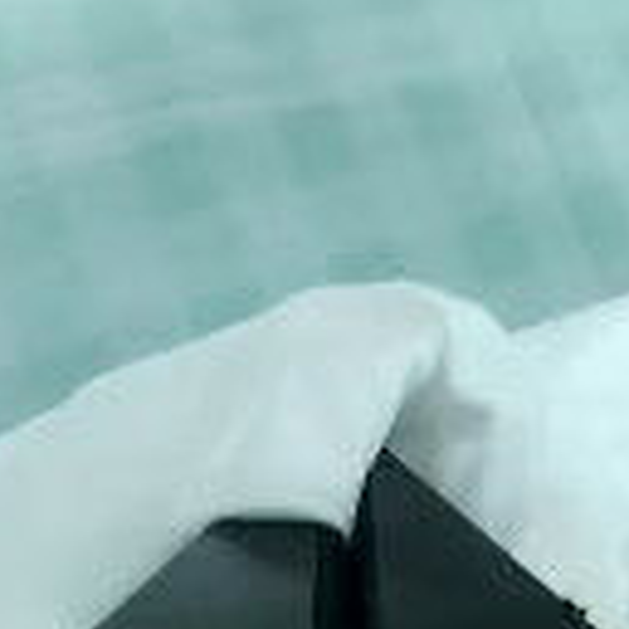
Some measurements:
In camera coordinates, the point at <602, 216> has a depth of 64.6 centimetres.
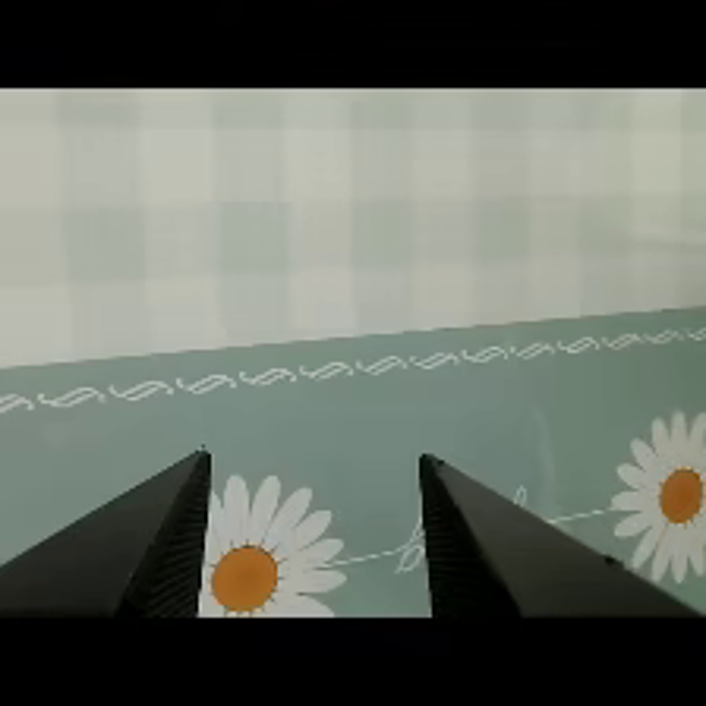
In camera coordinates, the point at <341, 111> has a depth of 42.0 centimetres.
